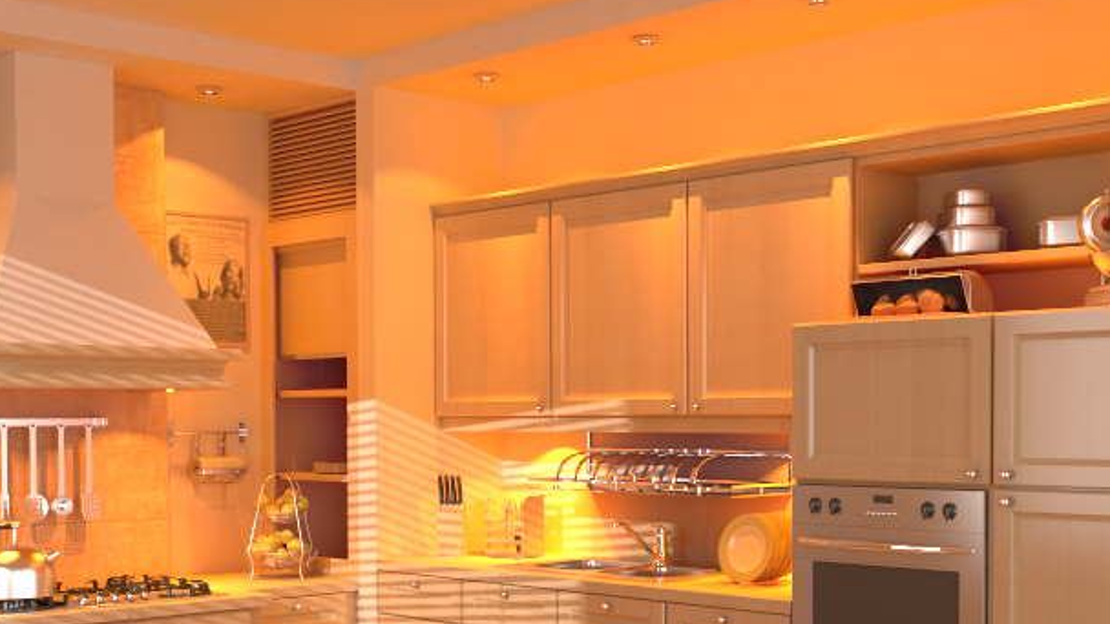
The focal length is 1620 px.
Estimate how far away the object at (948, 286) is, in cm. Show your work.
Edge pixels: (851, 295), (990, 291)
True size: about 36.7 cm
Size in the image = sqrt((990 - 851)^2 + (295 - 291)^2) = 139 px
Depth = focal length * true size / size in the image = 1620 * 36.7 / 139 = 427.7 cm
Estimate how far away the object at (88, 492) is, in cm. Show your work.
Edge pixels: (90, 425), (90, 521)
True size: about 32.4 cm
Size in the image = 521 - 425 = 96 px
Depth = focal length * true size / size in the image = 1620 * 32.4 / 96 = 546.8 cm
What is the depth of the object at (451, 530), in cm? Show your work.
Edge pixels: (450, 504), (452, 558)
True size: about 19.2 cm
Size in the image = sqrt((452 - 450)^2 + (558 - 504)^2) = 54 px
Depth = focal length * true size / size in the image = 1620 * 19.2 / 54 = 576.0 cm
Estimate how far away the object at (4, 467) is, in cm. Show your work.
Edge pixels: (5, 426), (5, 520)
True size: about 30.6 cm
Size in the image = 520 - 426 = 94 px
Depth = focal length * true size / size in the image = 1620 * 30.6 / 94 = 527.4 cm
